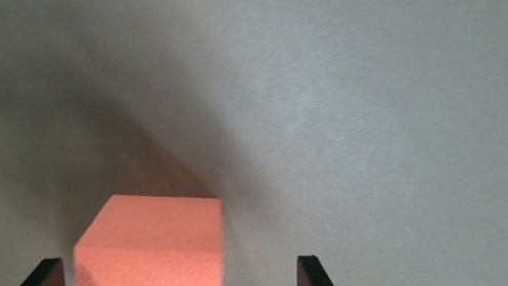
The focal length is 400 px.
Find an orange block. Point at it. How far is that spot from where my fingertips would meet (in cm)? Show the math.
Where the fingertips would meet: pixel (181, 262), depth ≈ 16.4 cm
Orange block: pixel (147, 258), depth ≈ 15.2 cm
Forward = object depth - fingertip depth = 15.2 - 16.4 = -1.2 cm
Right of the fingertips ≈ -1.2 cm
Down from the fingertips ≈ -0.5 cm
Distance = √(forward² + right² + down²) = √((-1.2)² + (-1.2)² + (-0.5)²) = 1.8 cm
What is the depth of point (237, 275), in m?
0.218
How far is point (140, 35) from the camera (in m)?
0.201
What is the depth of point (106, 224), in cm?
17.2
